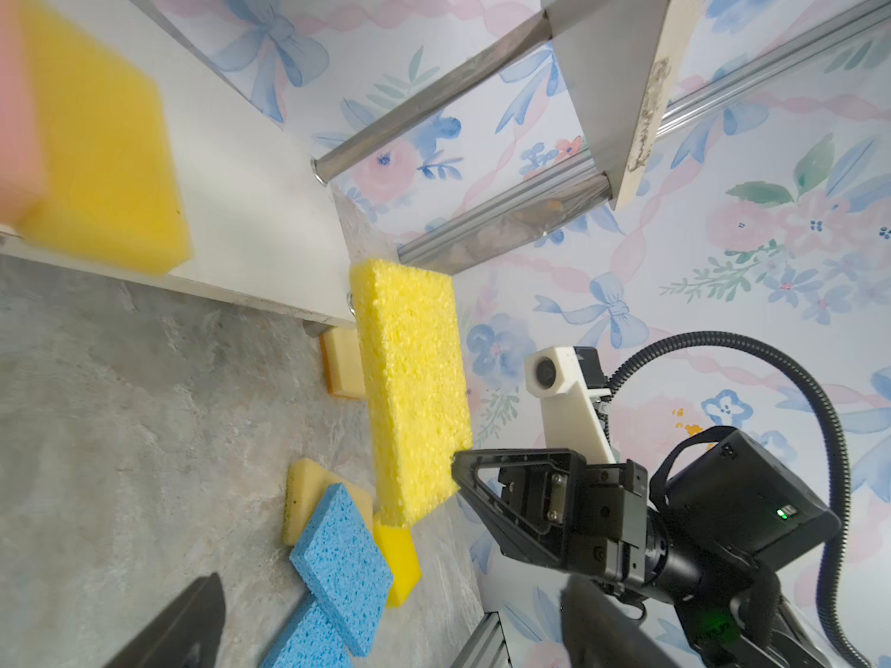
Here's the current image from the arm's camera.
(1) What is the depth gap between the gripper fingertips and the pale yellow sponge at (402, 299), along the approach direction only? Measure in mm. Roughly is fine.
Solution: 138 millimeters
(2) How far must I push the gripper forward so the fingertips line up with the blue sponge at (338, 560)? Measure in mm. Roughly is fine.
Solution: 177 millimeters
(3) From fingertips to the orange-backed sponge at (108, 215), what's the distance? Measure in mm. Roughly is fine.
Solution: 197 millimeters
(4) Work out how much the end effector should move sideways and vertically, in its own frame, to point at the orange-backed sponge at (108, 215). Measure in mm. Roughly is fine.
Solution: 128 millimeters to the left, 64 millimeters up
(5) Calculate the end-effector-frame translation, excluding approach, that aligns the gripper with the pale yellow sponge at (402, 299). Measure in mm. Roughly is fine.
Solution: 8 millimeters to the right, 24 millimeters up
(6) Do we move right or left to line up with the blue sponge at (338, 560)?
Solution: left
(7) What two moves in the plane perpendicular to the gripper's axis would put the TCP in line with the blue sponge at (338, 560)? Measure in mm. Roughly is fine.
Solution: 42 millimeters to the left, 203 millimeters down
